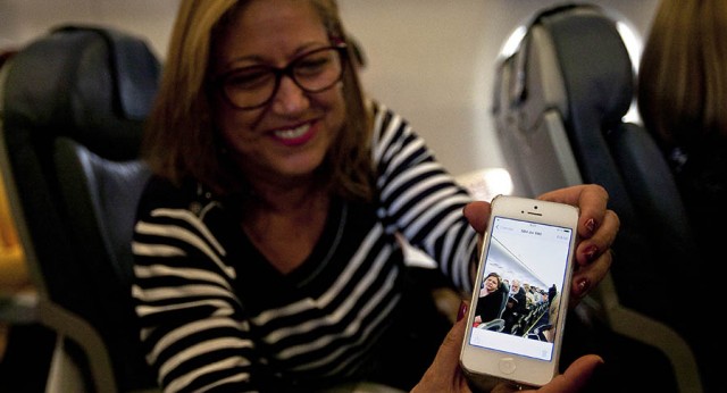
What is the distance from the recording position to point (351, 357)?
0.92 metres

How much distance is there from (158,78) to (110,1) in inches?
26.3

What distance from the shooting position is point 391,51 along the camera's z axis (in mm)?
1726

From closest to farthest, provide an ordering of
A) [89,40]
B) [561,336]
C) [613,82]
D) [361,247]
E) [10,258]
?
[561,336], [613,82], [361,247], [89,40], [10,258]

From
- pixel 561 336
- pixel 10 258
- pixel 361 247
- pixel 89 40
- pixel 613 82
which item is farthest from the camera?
pixel 10 258

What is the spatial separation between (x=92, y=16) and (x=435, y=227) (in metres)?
1.38

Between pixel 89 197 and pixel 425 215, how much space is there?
0.57 metres

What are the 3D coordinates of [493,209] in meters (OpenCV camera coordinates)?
(0.11, 0.01, 0.51)

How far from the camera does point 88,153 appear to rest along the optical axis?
3.56ft

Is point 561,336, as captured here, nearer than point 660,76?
Yes

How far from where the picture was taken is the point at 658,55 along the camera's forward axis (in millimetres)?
933

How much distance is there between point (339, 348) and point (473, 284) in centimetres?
44

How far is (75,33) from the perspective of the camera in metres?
1.14

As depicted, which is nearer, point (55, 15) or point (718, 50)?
point (718, 50)

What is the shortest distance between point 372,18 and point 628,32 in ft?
2.23

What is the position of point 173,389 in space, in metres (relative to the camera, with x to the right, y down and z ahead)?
(-0.24, 0.25, 0.79)

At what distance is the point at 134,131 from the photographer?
1194 millimetres

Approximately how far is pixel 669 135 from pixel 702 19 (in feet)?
0.64

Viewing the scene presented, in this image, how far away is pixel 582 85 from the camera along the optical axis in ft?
2.64

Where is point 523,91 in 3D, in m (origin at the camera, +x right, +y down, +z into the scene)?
(0.27, -0.18, 1.02)

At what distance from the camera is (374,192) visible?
1002 millimetres

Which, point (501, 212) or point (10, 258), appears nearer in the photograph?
point (501, 212)

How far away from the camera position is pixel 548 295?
47 cm
